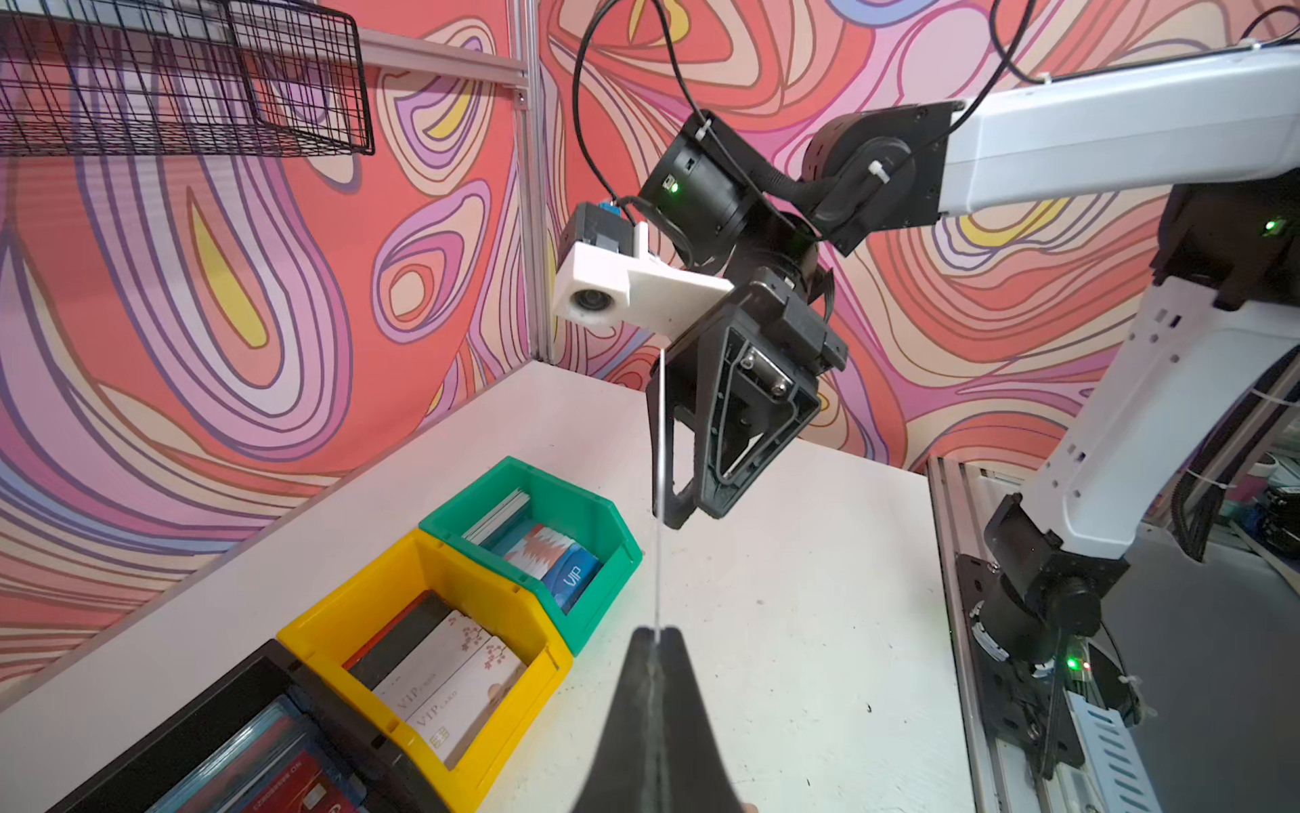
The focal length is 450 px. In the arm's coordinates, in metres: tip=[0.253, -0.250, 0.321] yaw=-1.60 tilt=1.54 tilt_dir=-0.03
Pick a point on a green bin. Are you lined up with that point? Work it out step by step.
Green bin: pixel (566, 506)
Going straight down, the gripper lands: below the image
Gap right in the image ≈ -0.079 m
Gap up in the image ≈ 0.325 m
Image right, in the arm's axes = (cos(yaw), sin(yaw)) = (cos(-1.60), sin(-1.60)) = (-0.029, -1.000)
Image up, in the arm's axes = (-sin(yaw), cos(yaw)) = (1.000, -0.029)
Move = gap right × image right + gap up × image up = -0.079 × (-0.029, -1.000) + 0.325 × (1.000, -0.029) = (0.327, 0.070) m
New position = tip + move = (0.253, -0.250) + (0.327, 0.070) = (0.580, -0.180) m
Length of the move = √(0.327² + 0.070²) = 0.334 m
Lined up (within 0.02 m)? 0.334 ≥ 0.02, so no
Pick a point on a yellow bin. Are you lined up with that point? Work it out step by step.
Yellow bin: pixel (417, 566)
Going straight down, the gripper lands: below the image
Gap right in the image ≈ -0.206 m
Gap up in the image ≈ 0.248 m
Image right, in the arm's axes = (cos(yaw), sin(yaw)) = (cos(-1.60), sin(-1.60)) = (-0.029, -1.000)
Image up, in the arm's axes = (-sin(yaw), cos(yaw)) = (1.000, -0.029)
Move = gap right × image right + gap up × image up = -0.206 × (-0.029, -1.000) + 0.248 × (1.000, -0.029) = (0.254, 0.199) m
New position = tip + move = (0.253, -0.250) + (0.254, 0.199) = (0.507, -0.051) m
Length of the move = √(0.254² + 0.199²) = 0.323 m
Lined up (within 0.02 m)? 0.323 ≥ 0.02, so no
